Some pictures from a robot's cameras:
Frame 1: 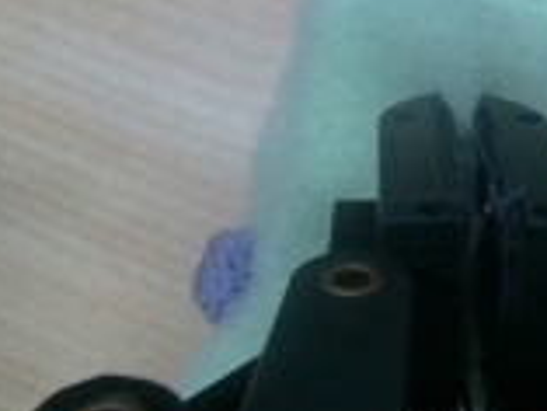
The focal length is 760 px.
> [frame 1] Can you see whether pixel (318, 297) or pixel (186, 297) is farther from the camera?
Looks like pixel (186, 297).
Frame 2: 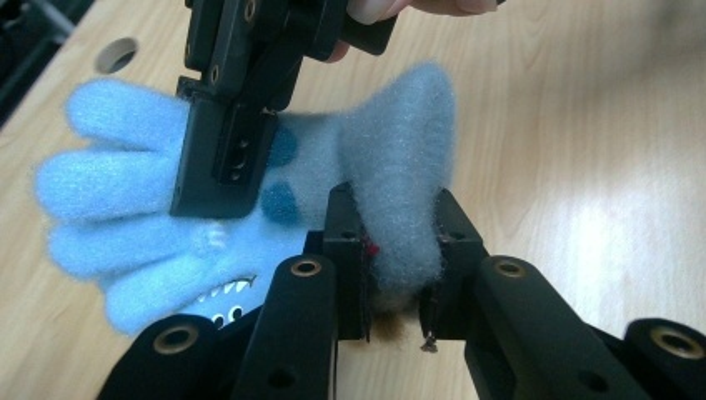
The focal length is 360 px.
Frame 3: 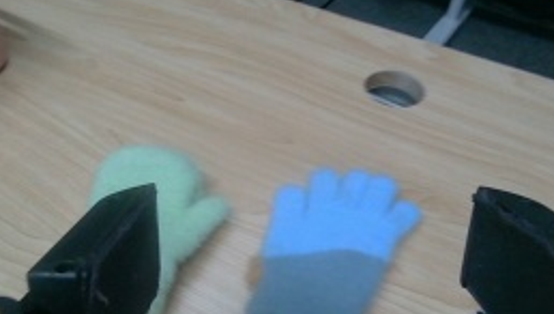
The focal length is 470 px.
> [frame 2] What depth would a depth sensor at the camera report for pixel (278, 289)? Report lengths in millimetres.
The camera is 65 mm from pixel (278, 289).
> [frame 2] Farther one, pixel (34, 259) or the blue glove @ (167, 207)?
My answer is pixel (34, 259).
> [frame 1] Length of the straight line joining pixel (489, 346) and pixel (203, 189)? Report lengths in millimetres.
Straight line: 128 mm.
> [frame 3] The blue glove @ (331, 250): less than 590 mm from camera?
Yes.
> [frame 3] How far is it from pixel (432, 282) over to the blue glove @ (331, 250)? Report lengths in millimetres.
Roughly 61 mm.
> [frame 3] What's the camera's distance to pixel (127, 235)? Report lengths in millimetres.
I'd estimate 81 mm.
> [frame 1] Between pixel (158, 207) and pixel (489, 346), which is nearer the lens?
Looks like pixel (489, 346).
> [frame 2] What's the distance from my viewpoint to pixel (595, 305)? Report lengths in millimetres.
Around 183 mm.
